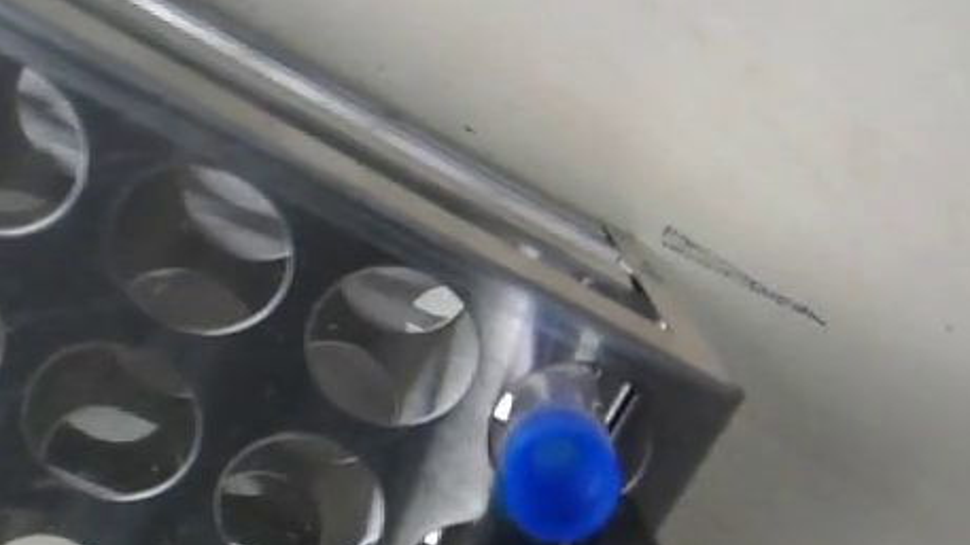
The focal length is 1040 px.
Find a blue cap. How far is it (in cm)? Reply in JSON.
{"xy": [559, 461], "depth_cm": 10.2}
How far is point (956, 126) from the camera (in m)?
0.222
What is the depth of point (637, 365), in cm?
13.6
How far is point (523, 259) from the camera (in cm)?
13.6
